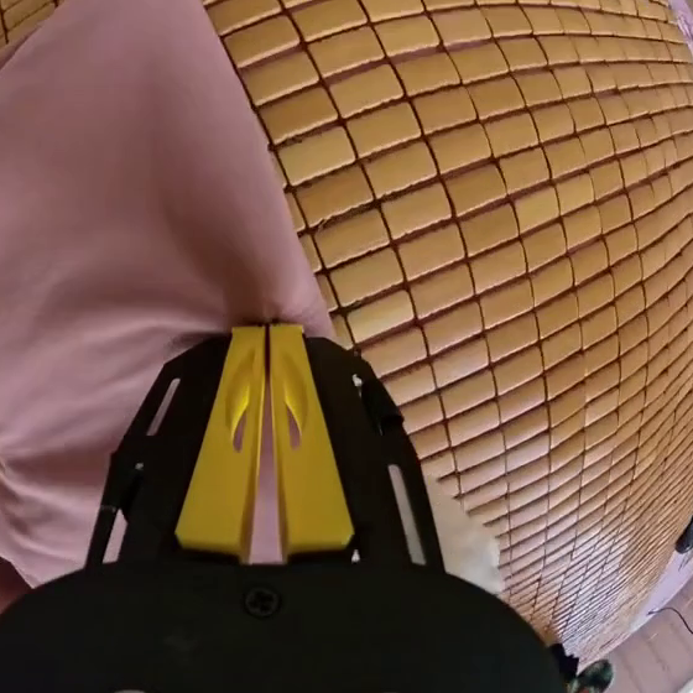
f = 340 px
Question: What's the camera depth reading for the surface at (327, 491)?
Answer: 2.7 in

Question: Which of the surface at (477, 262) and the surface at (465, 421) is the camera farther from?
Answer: the surface at (465, 421)

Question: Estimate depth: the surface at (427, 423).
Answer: 8.6 in

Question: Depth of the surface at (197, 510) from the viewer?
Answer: 2.4 in

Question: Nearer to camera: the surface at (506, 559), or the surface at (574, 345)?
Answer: the surface at (574, 345)

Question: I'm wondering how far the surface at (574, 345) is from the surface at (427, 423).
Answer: 4.7 in

